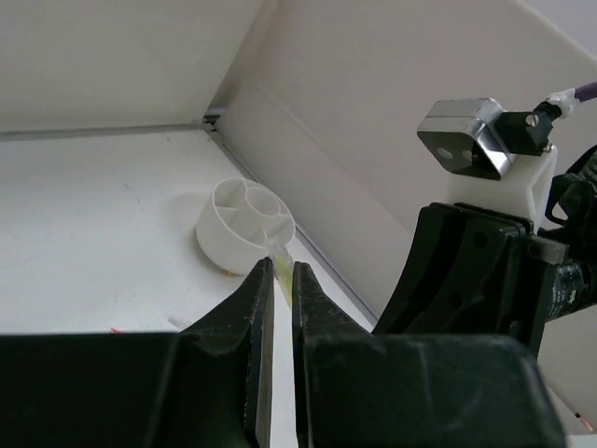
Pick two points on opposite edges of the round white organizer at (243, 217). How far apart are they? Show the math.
Physical span ≈ 14.6 cm
Edges: (204, 250), (276, 196)
Span in pixels = √((276 − 204)² + (250 − 196)²) = 90 px
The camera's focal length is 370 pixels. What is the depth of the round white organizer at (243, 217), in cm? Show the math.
Depth = focal length × physical span ÷ span in pixels = 370 × 14.6 ÷ 90 = 60.0 cm
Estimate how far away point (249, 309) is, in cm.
9.3
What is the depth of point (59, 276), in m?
0.44
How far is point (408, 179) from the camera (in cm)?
70.4
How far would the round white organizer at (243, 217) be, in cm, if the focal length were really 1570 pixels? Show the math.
Depth = focal length × physical span ÷ span in pixels = 1570 × 14.6 ÷ 90 = 254.7 cm
